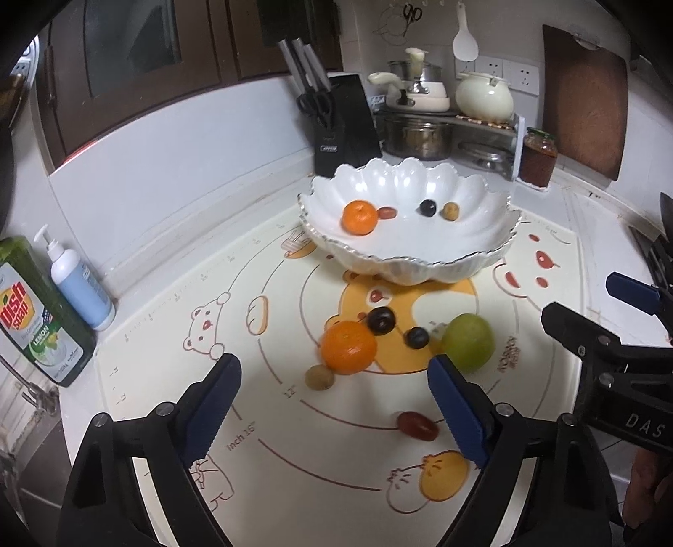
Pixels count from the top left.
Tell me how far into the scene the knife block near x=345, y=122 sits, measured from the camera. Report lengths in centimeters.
44
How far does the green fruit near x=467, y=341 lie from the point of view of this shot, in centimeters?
18
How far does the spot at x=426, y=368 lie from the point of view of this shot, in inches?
8
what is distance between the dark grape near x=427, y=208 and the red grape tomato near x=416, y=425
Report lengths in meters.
0.30
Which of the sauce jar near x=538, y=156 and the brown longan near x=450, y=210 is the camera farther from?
sauce jar
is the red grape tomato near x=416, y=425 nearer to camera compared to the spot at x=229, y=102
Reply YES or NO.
YES
